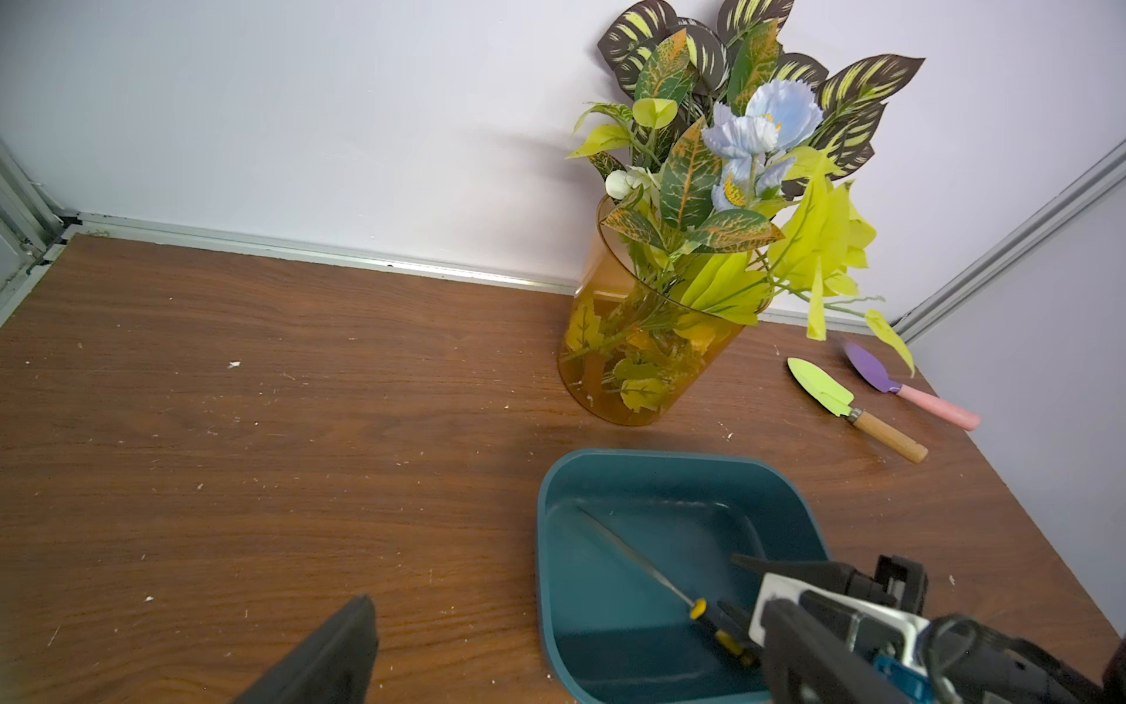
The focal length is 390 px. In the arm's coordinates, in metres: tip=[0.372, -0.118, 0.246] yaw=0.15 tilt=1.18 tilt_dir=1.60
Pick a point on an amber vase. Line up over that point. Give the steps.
Amber vase: pixel (639, 345)
Where the gripper would land: (467, 690)
Gap right in the picture ≈ 0.108 m
Gap up in the picture ≈ 0.232 m
Picture right, in the arm's axes = (cos(yaw), sin(yaw)) = (cos(0.15), sin(0.15)) = (0.989, 0.149)
Picture up, in the arm's axes = (-sin(yaw), cos(yaw)) = (-0.149, 0.989)
Move = gap right × picture right + gap up × picture up = 0.108 × (0.989, 0.149) + 0.232 × (-0.149, 0.989) = (0.072, 0.246) m
Goal = tip + move = (0.372, -0.118) + (0.072, 0.246) = (0.444, 0.128) m
Length of the move = √(0.072² + 0.246²) = 0.256 m
Lined up to begin with (within 0.02 m)? 0.256 ≥ 0.02, so no
